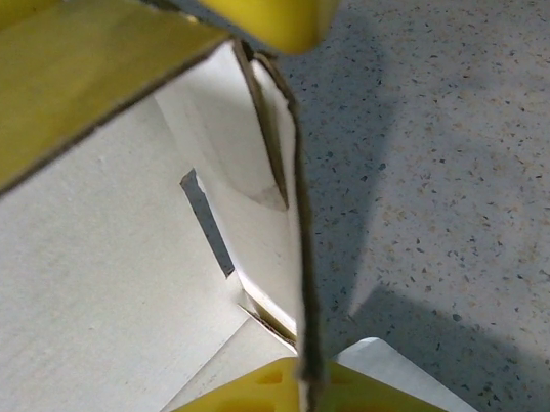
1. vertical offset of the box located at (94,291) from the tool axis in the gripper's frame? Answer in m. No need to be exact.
Up by 0.02 m.
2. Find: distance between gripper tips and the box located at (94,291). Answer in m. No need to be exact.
Around 0.05 m.
